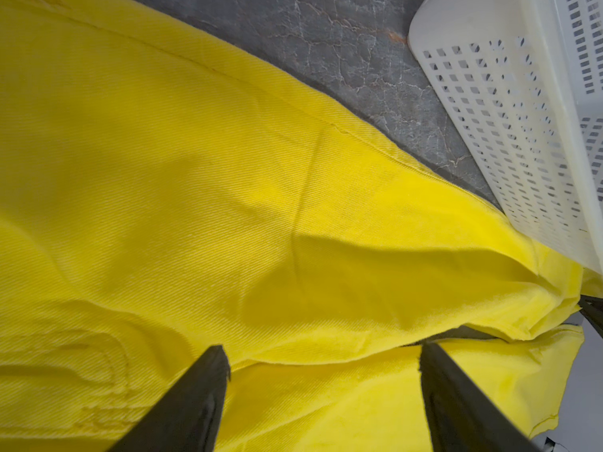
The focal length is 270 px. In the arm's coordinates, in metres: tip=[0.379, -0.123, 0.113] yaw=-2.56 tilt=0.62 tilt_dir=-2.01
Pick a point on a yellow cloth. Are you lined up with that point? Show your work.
Yellow cloth: at (167, 206)
Spot straight below the gripper: (256, 290)
Offset right in the image ≈ -0.039 m
Offset up in the image ≈ 0.043 m
Image right, in the arm's axes = (cos(yaw), sin(yaw)) = (cos(-2.56), sin(-2.56)) = (-0.836, -0.549)
Image up, in the arm's axes = (-sin(yaw), cos(yaw)) = (0.549, -0.836)
Move = offset right * image right + offset up * image up = -0.039 * (-0.836, -0.549) + 0.043 * (0.549, -0.836) = (0.056, -0.015) m
Goal = tip + move = (0.379, -0.123) + (0.056, -0.015) = (0.435, -0.138) m
Length of the move = sqrt(0.056^2 + (-0.015)^2) = 0.058 m
Lined up (within 0.02 m)? 0.058 >= 0.02, so no
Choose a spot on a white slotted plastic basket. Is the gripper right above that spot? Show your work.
White slotted plastic basket: at (557, 59)
Spot straight below the gripper: (256, 290)
Offset right in the image ≈ 0.121 m
Offset up in the image ≈ 0.108 m
Image right, in the arm's axes = (cos(yaw), sin(yaw)) = (cos(-2.56), sin(-2.56)) = (-0.836, -0.549)
Image up, in the arm's axes = (-sin(yaw), cos(yaw)) = (0.549, -0.836)
Move = offset right * image right + offset up * image up = 0.121 * (-0.836, -0.549) + 0.108 * (0.549, -0.836) = (-0.042, -0.157) m
Goal = tip + move = (0.379, -0.123) + (-0.042, -0.157) = (0.337, -0.280) m
Length of the move = sqrt((-0.042)^2 + (-0.157)^2) = 0.163 m
Lined up (within 0.02 m)? 0.163 >= 0.02, so no
